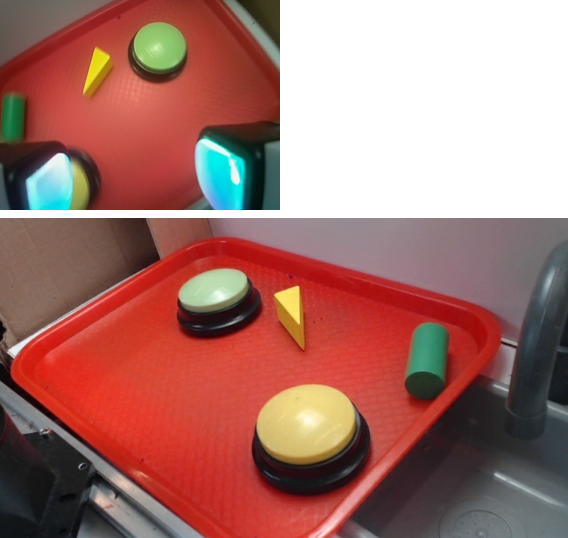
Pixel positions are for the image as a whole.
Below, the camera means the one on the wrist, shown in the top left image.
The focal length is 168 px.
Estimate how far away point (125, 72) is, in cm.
25.0
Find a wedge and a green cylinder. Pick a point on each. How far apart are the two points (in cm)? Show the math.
Wedge: pixel (97, 71), depth ≈ 22.5 cm
Green cylinder: pixel (12, 116), depth ≈ 21.2 cm
Gap in the image plane ≈ 12.6 cm
Depth gap = 22.5 - 21.2 = 1.3 cm
Straight-line distance = sqrt(gap in the image plane^2 + depth gap^2) = sqrt(12.6^2 + 1.3^2) = 12.7 cm
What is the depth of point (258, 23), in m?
0.29
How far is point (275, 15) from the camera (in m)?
0.26
